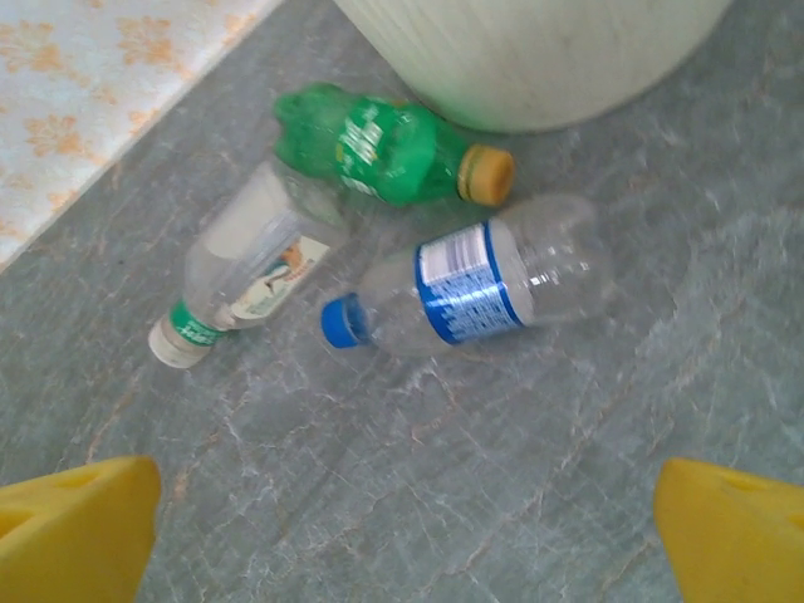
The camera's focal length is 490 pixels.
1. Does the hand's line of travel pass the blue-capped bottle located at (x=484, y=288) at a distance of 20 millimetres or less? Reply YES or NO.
NO
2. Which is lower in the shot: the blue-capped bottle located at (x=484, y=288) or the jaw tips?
the jaw tips
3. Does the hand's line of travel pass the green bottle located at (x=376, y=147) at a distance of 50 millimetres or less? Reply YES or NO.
YES
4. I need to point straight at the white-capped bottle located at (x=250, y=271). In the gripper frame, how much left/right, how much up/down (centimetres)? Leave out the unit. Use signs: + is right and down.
-9.7, 4.5
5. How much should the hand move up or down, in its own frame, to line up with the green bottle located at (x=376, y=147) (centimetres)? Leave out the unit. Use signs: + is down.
-2.8
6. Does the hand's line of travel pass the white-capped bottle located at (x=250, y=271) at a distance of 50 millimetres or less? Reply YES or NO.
NO
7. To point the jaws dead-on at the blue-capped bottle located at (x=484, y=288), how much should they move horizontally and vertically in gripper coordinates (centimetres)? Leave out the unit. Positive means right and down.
3.5, 2.3
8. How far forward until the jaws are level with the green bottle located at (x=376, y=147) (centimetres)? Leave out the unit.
21.5
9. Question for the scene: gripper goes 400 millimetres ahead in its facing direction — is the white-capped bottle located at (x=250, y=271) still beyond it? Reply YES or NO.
NO
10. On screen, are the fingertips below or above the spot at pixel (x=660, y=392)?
below
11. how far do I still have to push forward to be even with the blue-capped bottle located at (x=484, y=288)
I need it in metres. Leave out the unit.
0.136
